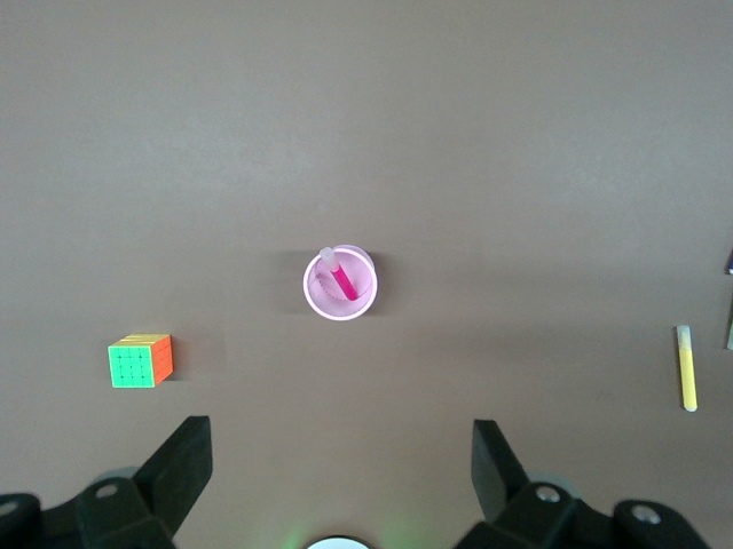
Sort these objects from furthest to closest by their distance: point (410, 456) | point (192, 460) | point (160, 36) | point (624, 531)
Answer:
point (410, 456) → point (160, 36) → point (192, 460) → point (624, 531)

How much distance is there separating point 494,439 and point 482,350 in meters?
0.541

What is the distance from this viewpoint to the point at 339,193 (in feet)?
2.045

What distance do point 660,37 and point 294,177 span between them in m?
0.521

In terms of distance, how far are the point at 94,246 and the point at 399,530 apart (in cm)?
63.8

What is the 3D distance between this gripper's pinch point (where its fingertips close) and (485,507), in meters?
0.056

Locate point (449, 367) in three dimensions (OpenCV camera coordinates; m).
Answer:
(0.119, 0.132, 0.660)

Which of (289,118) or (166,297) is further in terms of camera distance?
(166,297)

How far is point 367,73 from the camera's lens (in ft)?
1.957

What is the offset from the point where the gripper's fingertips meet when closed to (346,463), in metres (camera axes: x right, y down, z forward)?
(-0.026, 0.225, 0.524)

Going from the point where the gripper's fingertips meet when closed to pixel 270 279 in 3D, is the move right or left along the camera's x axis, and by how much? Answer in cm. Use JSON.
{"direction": "left", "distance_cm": 13.3}

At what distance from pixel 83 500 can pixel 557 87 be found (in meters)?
0.663

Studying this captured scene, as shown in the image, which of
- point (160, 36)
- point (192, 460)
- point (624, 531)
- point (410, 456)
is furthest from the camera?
point (410, 456)

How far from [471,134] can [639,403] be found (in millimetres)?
473

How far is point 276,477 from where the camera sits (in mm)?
695

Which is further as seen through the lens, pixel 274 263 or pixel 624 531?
pixel 274 263

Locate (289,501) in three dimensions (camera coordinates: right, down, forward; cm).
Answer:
(-12.8, 35.4, 70.1)

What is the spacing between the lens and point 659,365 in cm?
65.3

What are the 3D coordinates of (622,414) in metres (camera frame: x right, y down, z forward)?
(0.383, 0.205, 0.667)

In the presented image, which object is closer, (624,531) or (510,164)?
(624,531)

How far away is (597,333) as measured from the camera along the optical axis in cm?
64.8

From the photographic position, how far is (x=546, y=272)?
63.5cm

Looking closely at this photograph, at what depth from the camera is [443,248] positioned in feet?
2.076

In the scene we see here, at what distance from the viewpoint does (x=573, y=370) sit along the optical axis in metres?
0.657

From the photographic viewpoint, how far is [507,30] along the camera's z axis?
1.915ft

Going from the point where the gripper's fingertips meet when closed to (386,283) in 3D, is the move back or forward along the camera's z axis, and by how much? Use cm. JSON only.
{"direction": "forward", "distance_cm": 47.7}

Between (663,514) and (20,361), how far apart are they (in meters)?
0.835
